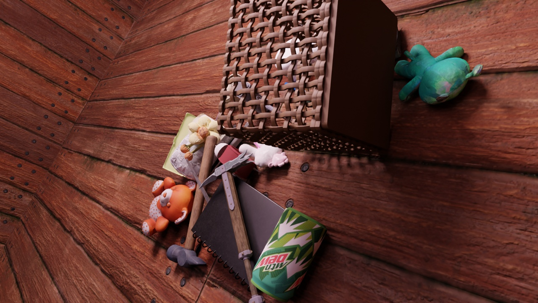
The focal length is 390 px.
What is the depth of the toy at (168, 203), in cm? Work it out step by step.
Edge pixels: (167, 177), (150, 236)
True size across the line of sight ≈ 16.7 cm
Size in pixels = sqrt((167 - 150)^2 + (236 - 177)^2) = 61 px
Distance = focal length * true size / size in pixels = 390 * 16.7 / 61 = 106.8 cm
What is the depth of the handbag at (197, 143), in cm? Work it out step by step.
Edge pixels: (213, 118), (175, 170)
True size across the line of sight ≈ 17.1 cm
Size in pixels = sqrt((213 - 175)^2 + (170 - 118)^2) = 64 px
Distance = focal length * true size / size in pixels = 390 * 17.1 / 64 = 104.2 cm
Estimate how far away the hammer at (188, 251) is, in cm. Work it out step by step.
Edge pixels: (208, 136), (196, 265)
True size across the line of sight ≈ 31.4 cm
Size in pixels = sqrt((208 - 196)^2 + (265 - 136)^2) = 130 px
Distance = focal length * true size / size in pixels = 390 * 31.4 / 130 = 94.2 cm
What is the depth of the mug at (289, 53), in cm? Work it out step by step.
Edge pixels: (317, 47), (284, 83)
True size across the line of sight ≈ 12.2 cm
Size in pixels = sqrt((317 - 284)^2 + (83 - 47)^2) = 49 px
Distance = focal length * true size / size in pixels = 390 * 12.2 / 49 = 97.1 cm
